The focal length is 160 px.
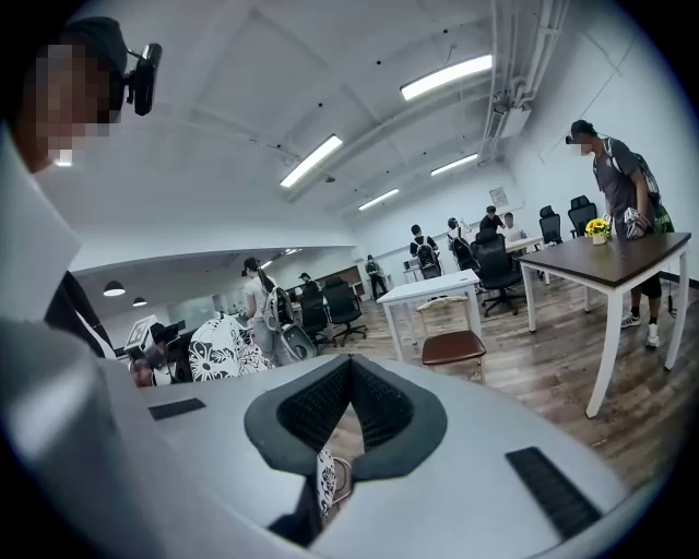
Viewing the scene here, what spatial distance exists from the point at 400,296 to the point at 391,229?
4619 mm

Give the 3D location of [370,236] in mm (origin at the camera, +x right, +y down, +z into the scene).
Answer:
(709, -1396, 6095)

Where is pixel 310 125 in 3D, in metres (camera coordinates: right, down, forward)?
(-0.697, -2.519, 2.205)

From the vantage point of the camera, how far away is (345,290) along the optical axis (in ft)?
10.281

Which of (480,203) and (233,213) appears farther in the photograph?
(480,203)

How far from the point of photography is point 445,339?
1.103 metres

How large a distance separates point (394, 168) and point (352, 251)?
2.992 m

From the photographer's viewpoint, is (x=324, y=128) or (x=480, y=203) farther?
(x=480, y=203)

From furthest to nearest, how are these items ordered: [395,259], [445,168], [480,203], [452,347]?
[395,259] > [480,203] > [445,168] > [452,347]

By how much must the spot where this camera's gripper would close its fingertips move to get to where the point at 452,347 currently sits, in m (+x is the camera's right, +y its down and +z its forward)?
(0.688, 0.449, 0.858)

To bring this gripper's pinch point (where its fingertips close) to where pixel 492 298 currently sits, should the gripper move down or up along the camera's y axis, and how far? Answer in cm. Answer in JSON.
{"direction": "down", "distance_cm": 32.0}

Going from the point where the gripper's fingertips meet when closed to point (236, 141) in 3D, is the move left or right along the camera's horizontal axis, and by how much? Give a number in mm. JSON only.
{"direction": "left", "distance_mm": 1879}

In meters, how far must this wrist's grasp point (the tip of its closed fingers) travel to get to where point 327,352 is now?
2.775

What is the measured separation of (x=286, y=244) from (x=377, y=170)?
3024 millimetres

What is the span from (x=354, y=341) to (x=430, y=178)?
16.421 feet

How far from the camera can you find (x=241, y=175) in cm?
272.4

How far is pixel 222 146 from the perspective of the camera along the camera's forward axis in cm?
189.8

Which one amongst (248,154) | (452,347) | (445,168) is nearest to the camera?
(452,347)

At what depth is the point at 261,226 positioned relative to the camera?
10.985 ft

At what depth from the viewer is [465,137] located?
9.497 ft

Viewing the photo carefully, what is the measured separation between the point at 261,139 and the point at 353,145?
1.687 meters

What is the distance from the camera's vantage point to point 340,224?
580.0 centimetres

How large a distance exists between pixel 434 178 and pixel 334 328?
516.7 centimetres

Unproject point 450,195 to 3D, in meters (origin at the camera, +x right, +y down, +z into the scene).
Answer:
(3.048, -2.402, 4.412)

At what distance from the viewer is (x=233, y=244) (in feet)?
9.115

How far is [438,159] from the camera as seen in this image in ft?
11.285

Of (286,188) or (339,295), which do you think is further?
(286,188)
